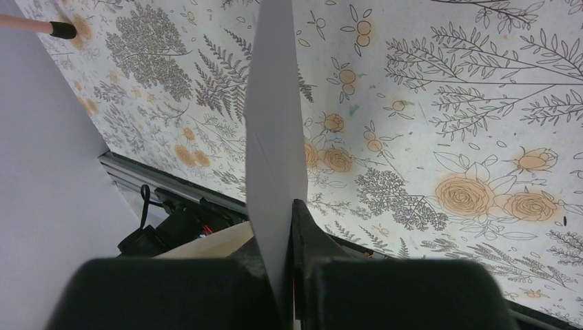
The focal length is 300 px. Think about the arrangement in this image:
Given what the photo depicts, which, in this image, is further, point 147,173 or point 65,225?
point 65,225

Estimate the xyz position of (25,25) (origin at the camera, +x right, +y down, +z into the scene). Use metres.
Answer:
(-0.311, -0.163, 0.352)

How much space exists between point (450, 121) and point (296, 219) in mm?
145

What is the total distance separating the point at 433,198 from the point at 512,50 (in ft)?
0.402

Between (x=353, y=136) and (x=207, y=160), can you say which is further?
(x=207, y=160)

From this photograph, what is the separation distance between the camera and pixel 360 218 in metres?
0.307

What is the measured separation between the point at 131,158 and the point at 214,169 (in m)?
0.244

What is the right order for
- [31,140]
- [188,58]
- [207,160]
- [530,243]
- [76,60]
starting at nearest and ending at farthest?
[530,243], [188,58], [207,160], [76,60], [31,140]

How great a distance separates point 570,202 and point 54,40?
63.1cm

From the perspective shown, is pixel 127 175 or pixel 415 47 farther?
pixel 127 175

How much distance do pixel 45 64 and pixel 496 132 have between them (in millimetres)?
706

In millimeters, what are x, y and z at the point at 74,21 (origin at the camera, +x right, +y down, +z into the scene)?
(-277, -184, 382)

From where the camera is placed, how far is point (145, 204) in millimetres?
557

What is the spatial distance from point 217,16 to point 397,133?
0.178m

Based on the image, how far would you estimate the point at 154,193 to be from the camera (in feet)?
1.889

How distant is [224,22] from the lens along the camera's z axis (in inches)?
9.97

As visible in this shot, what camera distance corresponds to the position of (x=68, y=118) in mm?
606

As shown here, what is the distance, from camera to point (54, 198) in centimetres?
61.7

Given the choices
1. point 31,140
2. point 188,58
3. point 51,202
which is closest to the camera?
point 188,58

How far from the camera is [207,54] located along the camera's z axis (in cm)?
28.7

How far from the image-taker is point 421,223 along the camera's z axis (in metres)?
0.266

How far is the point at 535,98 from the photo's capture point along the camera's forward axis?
16.5 centimetres

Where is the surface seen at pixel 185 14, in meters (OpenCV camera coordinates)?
(-0.097, -0.137, 0.272)
